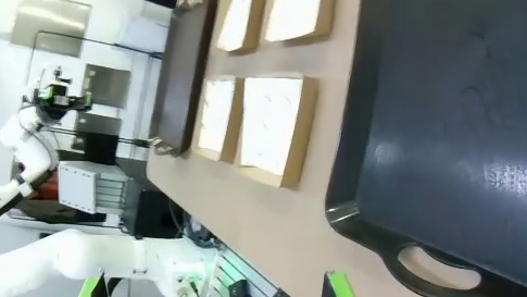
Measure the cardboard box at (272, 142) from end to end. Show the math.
Physical span ≈ 15.1 cm
Endpoints: (266, 184), (283, 73)
Apparent span = √((283 − 266)² + (184 − 73)²) = 112 px
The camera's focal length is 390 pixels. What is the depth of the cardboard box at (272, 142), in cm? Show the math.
Distance = focal length × physical span ÷ apparent span = 390 × 15.1 ÷ 112 = 52.6 cm
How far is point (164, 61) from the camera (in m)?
1.09
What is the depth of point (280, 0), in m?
0.54
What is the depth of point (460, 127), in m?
0.28
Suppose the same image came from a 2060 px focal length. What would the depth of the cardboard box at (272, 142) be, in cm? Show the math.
Distance = focal length × physical span ÷ apparent span = 2060 × 15.1 ÷ 112 = 277.7 cm
